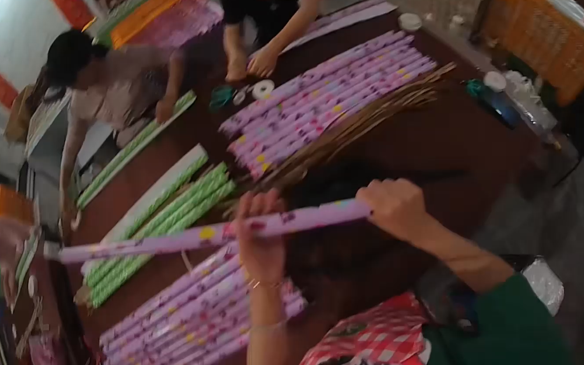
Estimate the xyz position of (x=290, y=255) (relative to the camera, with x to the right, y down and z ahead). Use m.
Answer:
(-0.006, 0.173, 0.626)

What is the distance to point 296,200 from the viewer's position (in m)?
0.699

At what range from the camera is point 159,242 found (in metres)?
0.388

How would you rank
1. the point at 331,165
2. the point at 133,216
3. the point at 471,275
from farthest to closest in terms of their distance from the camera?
the point at 133,216 → the point at 331,165 → the point at 471,275

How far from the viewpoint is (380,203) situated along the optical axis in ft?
1.195

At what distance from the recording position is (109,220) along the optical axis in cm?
80.8

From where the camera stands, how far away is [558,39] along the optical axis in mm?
659

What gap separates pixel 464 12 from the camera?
93.5cm

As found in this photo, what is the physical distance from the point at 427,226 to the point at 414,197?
54 millimetres

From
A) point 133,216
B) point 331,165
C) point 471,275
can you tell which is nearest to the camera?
point 471,275

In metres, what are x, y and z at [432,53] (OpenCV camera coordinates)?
(0.497, -0.479, 0.798)

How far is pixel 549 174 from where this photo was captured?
41.54 inches

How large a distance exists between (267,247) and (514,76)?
110.9 cm

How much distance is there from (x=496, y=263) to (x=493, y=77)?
73.8 cm

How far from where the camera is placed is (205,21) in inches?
52.60

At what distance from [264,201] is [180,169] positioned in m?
0.504

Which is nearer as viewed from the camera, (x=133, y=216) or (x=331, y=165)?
(x=331, y=165)

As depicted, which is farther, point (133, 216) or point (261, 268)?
point (133, 216)

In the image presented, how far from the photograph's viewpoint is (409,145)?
692 millimetres

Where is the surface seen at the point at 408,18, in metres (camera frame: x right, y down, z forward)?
(0.443, -0.665, 0.856)

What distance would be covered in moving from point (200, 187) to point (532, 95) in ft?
4.182

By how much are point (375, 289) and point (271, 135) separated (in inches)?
19.83
